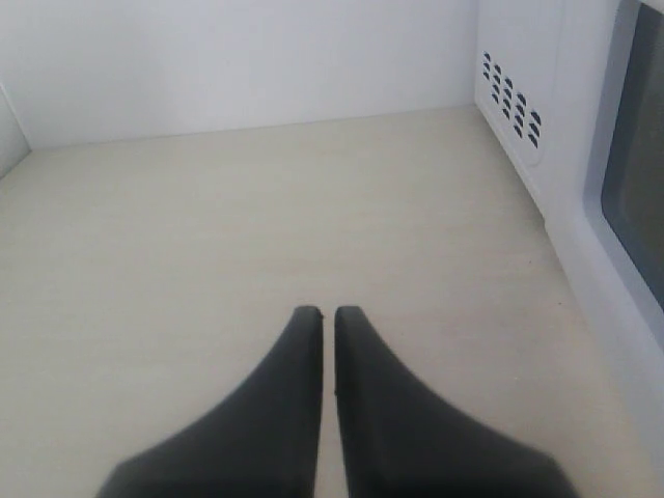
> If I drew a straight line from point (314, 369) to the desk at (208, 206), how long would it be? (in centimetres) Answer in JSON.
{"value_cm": 44.4}
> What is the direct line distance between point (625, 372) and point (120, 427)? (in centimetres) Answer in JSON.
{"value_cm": 29.7}
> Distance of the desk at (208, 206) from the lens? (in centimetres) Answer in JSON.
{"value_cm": 51.4}
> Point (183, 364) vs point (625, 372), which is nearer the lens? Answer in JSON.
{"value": "point (625, 372)"}
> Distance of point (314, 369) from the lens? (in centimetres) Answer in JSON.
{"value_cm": 8.8}
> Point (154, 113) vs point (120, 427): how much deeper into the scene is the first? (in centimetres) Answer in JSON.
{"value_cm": 34.5}
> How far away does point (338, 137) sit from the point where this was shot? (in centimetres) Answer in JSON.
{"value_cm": 61.7}
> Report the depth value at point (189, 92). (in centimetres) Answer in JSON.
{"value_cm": 63.7}
